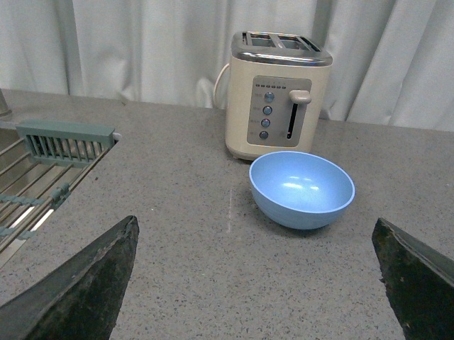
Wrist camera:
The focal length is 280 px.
Q1. In the left-right direction, how far is the blue bowl located at 302,190 from the fingers (cm)? No need to be exact. Digits only. Positive means left.
A1. -10

Q2. what's the side-to-side gap from the fingers to the cream two-slot toaster located at 278,106
Report lengths in cm. No need to be exact. Digits only. Use signs: + is left.
A2. -7

Q3. Given the gripper's current pointing direction, how far ahead of the fingertips is the blue bowl located at 302,190 (cm)? No need to be exact. Digits only.
A3. 27

Q4. Quick check: fingertips to the cream two-slot toaster located at 278,106, along the approach axis, how far (cm)? No need to be exact. Digits only.
A4. 34

